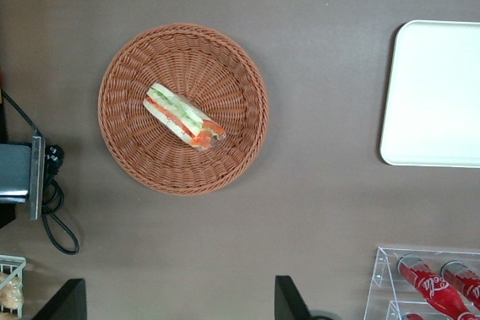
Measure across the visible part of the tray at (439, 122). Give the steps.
Physical size ≈ 26.7 cm
Edge pixels: (437, 166), (441, 21)
Size in pixels = sqrt((441 - 437)^2 + (166 - 21)^2) = 145 px
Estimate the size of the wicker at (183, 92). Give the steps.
Physical size ≈ 29.0 cm
Edge pixels: (183, 24), (183, 194)
Size in pixels = 194 - 24 = 170 px
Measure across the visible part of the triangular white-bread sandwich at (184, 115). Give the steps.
Physical size ≈ 5.0 cm
Edge pixels: (172, 131), (192, 106)
Size in pixels = sqrt((192 - 172)^2 + (131 - 106)^2) = 32 px
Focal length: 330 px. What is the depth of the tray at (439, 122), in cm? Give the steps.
Depth = focal length * physical size / size in pixels = 330 * 26.7 / 145 = 60.8 cm
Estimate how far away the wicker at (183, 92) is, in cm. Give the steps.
Depth = focal length * physical size / size in pixels = 330 * 29.0 / 170 = 56.3 cm
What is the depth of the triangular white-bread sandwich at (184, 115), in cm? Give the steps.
Depth = focal length * physical size / size in pixels = 330 * 5.0 / 32 = 51.6 cm
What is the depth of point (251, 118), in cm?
58.8
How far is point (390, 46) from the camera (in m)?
0.591
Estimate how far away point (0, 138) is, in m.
0.597
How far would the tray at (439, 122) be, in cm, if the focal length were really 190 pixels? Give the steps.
Depth = focal length * physical size / size in pixels = 190 * 26.7 / 145 = 35.0 cm
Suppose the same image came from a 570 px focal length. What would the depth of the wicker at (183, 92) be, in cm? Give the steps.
Depth = focal length * physical size / size in pixels = 570 * 29.0 / 170 = 97.2 cm
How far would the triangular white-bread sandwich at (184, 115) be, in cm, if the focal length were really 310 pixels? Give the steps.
Depth = focal length * physical size / size in pixels = 310 * 5.0 / 32 = 48.4 cm
